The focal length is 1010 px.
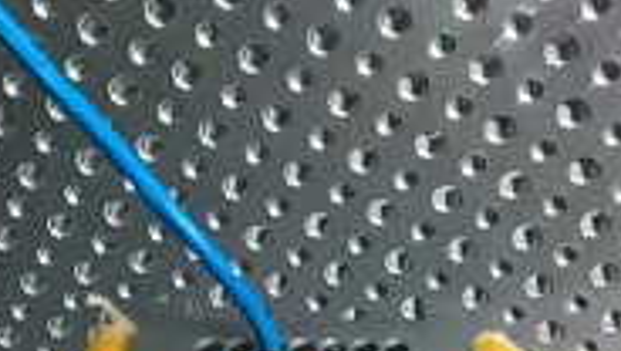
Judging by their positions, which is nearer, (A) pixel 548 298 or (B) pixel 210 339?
(B) pixel 210 339

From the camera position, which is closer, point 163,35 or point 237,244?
point 163,35

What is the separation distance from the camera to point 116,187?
1.021 ft

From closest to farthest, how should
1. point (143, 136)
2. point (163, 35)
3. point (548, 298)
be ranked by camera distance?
point (163, 35), point (143, 136), point (548, 298)

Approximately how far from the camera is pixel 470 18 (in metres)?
0.271

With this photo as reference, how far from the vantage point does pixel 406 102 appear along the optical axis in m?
0.287

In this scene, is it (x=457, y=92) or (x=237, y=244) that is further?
(x=237, y=244)

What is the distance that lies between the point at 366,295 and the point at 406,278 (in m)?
0.015

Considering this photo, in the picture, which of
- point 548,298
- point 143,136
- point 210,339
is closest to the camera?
point 210,339

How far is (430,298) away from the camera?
327mm

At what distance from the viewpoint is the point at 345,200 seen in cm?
30.8

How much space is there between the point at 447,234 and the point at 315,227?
1.61 inches

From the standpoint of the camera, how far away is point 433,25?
10.75 inches

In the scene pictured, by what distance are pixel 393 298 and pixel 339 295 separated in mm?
18

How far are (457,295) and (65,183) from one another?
128 mm

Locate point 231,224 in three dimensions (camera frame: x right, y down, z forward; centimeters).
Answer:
(-2.5, 1.5, 31.6)

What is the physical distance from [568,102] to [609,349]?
9.3 centimetres

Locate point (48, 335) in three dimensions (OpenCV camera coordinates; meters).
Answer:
(-0.091, 0.056, 0.350)

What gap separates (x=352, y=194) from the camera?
307 mm

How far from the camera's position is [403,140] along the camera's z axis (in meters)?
0.294

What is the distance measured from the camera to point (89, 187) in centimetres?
31.2

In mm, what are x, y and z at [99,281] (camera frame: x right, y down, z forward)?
(-70, 35, 334)

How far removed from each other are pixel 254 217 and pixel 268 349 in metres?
0.196
